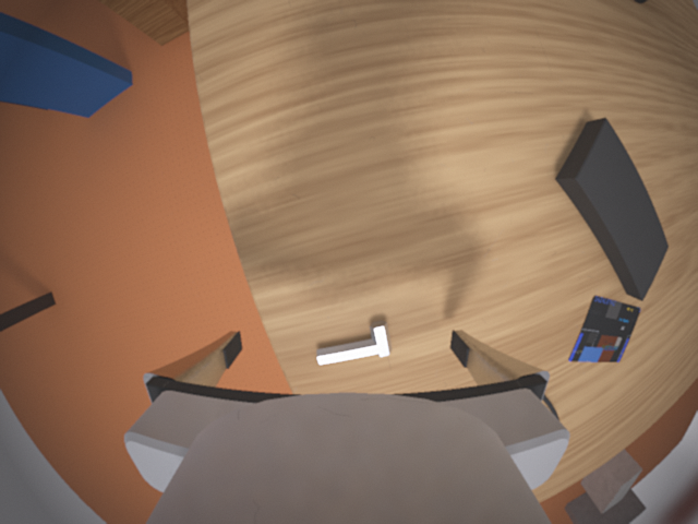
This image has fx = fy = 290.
Relative to where the gripper currently aims, the box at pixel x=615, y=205 lies 0.17m right and 0.08m up.
Relative to where the gripper currently aims, the card lies 0.21m right and 0.02m down.
Relative to where the gripper currently aims, the spot at pixel x=573, y=480 lies 0.29m right and 0.26m down.
Relative to where the gripper currently aims, the spot at pixel x=502, y=212 lies 0.09m right and 0.07m up.
